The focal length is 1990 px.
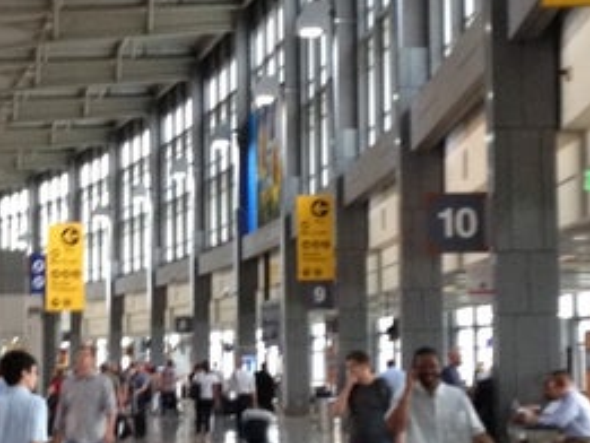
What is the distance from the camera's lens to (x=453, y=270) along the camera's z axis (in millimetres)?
37509

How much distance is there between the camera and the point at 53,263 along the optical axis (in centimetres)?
5056

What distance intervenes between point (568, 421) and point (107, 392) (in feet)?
16.9

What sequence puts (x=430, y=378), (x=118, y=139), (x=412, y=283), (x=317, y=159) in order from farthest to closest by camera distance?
(x=118, y=139) → (x=317, y=159) → (x=412, y=283) → (x=430, y=378)

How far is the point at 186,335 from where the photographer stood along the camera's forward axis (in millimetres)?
67687

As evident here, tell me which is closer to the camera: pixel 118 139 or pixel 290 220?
pixel 290 220

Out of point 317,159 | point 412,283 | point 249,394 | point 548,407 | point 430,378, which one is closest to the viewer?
point 430,378

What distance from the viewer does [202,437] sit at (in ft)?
127

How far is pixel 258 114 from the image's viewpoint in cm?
4976

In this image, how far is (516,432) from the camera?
20254mm

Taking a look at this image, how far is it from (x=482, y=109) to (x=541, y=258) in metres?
5.28

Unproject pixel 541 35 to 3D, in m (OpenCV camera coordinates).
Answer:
(2.61, -1.98, 21.52)

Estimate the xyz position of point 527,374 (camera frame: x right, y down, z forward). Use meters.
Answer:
(2.49, 1.64, 21.77)

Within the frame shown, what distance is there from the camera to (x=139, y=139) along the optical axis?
249ft

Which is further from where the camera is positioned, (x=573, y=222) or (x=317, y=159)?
(x=317, y=159)

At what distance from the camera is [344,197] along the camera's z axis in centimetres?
3966

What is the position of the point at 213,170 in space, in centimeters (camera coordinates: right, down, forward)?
(-251, -157, 6170)

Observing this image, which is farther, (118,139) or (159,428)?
(118,139)

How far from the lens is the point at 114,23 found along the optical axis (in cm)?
5125

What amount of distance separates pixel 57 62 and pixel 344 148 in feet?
66.0

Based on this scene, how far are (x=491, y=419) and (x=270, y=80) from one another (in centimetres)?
1999

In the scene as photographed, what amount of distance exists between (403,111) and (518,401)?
10199mm

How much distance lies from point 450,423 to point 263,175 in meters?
37.1
